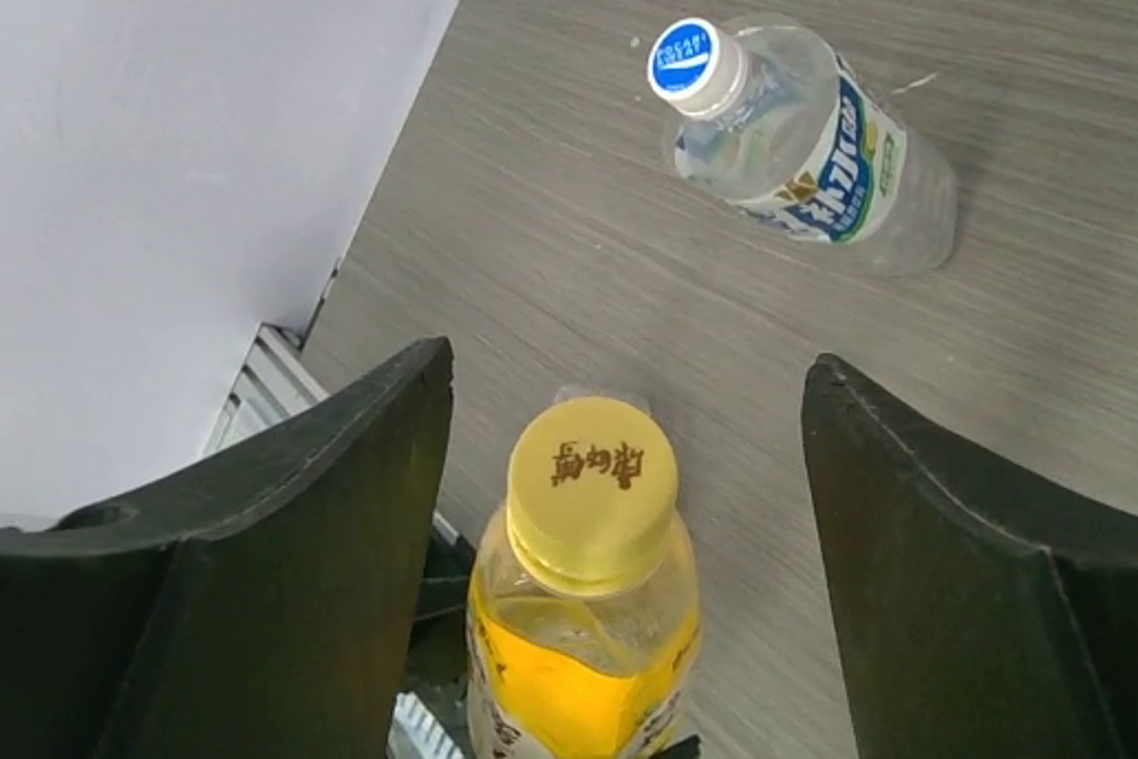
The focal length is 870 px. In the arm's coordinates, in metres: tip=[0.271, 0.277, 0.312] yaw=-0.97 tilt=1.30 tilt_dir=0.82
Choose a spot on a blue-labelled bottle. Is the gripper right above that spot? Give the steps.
Blue-labelled bottle: pixel (775, 129)
Spot straight below the gripper: (1054, 497)
Gap right in the image ≈ -0.035 m
Gap up in the image ≈ 0.115 m
Image right, in the arm's axes = (cos(yaw), sin(yaw)) = (cos(-0.97), sin(-0.97)) = (0.565, -0.825)
Image up, in the arm's axes = (-sin(yaw), cos(yaw)) = (0.825, 0.565)
Move = gap right · image right + gap up · image up = -0.035 · (0.565, -0.825) + 0.115 · (0.825, 0.565) = (0.075, 0.094) m
New position = tip + move = (0.271, 0.277) + (0.075, 0.094) = (0.346, 0.371) m
Distance to move = √(0.075² + 0.094²) = 0.120 m
Lined up (within 0.02 m)? 0.120 ≥ 0.02, so no
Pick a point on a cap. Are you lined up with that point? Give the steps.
Cap: pixel (594, 475)
Spot straight below the gripper: (1054, 497)
Gap right in the image ≈ -0.012 m
Gap up in the image ≈ -0.016 m (as if seen from straight overhead; perspective puts the point's pixel above the landing spot)
Image right, in the arm's axes = (cos(yaw), sin(yaw)) = (cos(-0.97), sin(-0.97)) = (0.565, -0.825)
Image up, in the arm's axes = (-sin(yaw), cos(yaw)) = (0.825, 0.565)
Move = gap right · image right + gap up · image up = -0.012 · (0.565, -0.825) + (-0.016) · (0.825, 0.565) = (-0.020, 0.001) m
New position = tip + move = (0.271, 0.277) + (-0.020, 0.001) = (0.251, 0.278) m
Distance to move = √((-0.020)² + 0.001²) = 0.02002 m
Lined up (within 0.02 m)? 0.02002 ≥ 0.02, so no
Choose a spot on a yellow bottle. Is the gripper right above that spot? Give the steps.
Yellow bottle: pixel (583, 592)
Spot straight below the gripper: (1054, 497)
Gap right in the image ≈ -0.023 m
Gap up in the image ≈ -0.037 m
Image right, in the arm's axes = (cos(yaw), sin(yaw)) = (cos(-0.97), sin(-0.97)) = (0.565, -0.825)
Image up, in the arm's axes = (-sin(yaw), cos(yaw)) = (0.825, 0.565)
Move = gap right · image right + gap up · image up = -0.023 · (0.565, -0.825) + (-0.037) · (0.825, 0.565) = (-0.044, -0.002) m
New position = tip + move = (0.271, 0.277) + (-0.044, -0.002) = (0.227, 0.275) m
Distance to move = √((-0.044)² + (-0.002)²) = 0.044 m
Lined up (within 0.02 m)? 0.044 ≥ 0.02, so no
